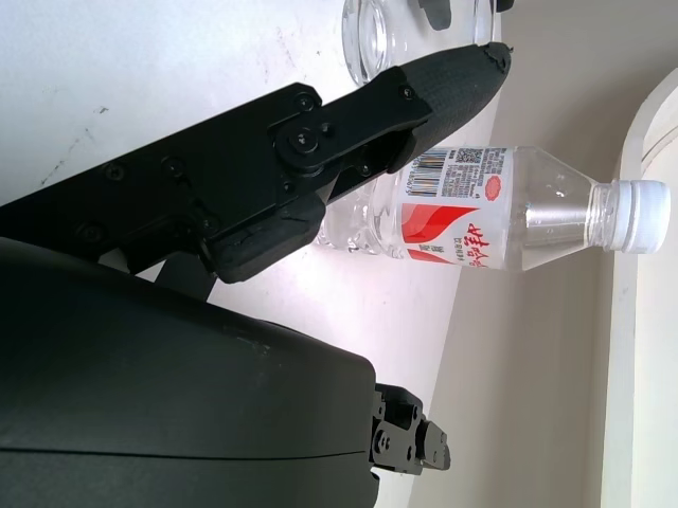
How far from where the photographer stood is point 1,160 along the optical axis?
0.364 ft

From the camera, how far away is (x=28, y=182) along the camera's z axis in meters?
0.117

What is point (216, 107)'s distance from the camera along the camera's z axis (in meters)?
0.175

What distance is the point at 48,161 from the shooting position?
0.396 feet
